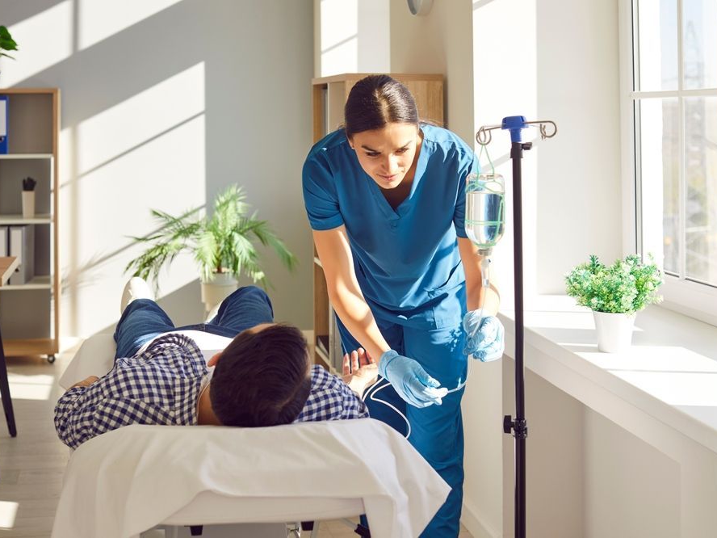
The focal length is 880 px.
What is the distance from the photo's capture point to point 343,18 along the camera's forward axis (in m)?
4.98

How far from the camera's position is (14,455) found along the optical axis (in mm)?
3403

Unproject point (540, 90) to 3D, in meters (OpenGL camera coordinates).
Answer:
(0.53, 0.52, -2.54)

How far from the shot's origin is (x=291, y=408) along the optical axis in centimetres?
156

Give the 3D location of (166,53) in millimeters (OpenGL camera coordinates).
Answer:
(-1134, 1273, -5167)

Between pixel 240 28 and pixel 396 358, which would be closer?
pixel 396 358

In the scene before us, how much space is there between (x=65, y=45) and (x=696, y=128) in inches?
154

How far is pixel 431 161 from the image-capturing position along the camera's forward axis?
2056 mm

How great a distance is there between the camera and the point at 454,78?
2.71 meters

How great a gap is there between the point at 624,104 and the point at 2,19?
3864mm

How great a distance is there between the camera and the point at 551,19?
253 centimetres

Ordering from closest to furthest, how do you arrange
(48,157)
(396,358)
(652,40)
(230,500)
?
1. (230,500)
2. (396,358)
3. (652,40)
4. (48,157)

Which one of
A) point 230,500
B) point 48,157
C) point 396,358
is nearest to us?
point 230,500

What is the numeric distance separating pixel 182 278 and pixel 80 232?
25.8 inches

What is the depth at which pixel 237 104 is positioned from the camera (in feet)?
17.2

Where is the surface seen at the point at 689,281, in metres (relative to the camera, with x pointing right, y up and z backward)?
(0.88, -0.03, -2.34)

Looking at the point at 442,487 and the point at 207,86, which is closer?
the point at 442,487

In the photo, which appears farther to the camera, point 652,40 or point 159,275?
point 159,275

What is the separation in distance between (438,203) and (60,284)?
3684 millimetres

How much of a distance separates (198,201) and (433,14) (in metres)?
2.69

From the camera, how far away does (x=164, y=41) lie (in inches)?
203

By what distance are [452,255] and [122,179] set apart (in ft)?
11.4

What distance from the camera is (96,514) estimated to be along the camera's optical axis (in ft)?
4.44
